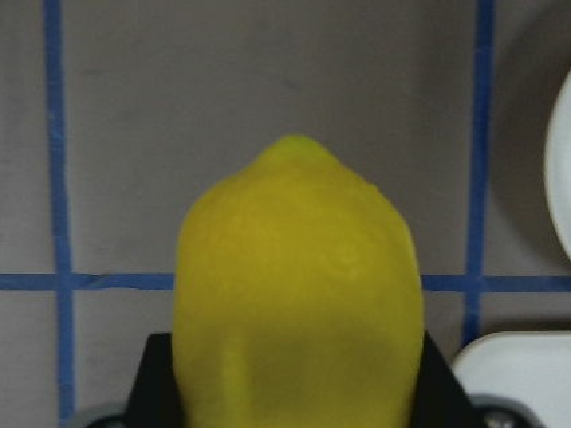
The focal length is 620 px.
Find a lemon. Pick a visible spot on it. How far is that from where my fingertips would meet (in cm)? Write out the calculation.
Where the fingertips would meet: at (285, 364), depth ≈ 16.0 cm
Lemon: at (298, 328), depth ≈ 11.8 cm
Ahead = object depth - fingertip depth = 11.8 - 16.0 = -4.2 cm
Right of the fingertips ≈ -0.1 cm
Down from the fingertips ≈ -2.2 cm
Distance = √(ahead² + right² + down²) = √((-4.2)² + (-0.1)² + (-2.2)²) = 4.7 cm
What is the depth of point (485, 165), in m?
0.355
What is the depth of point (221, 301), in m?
0.121
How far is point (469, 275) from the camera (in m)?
0.363
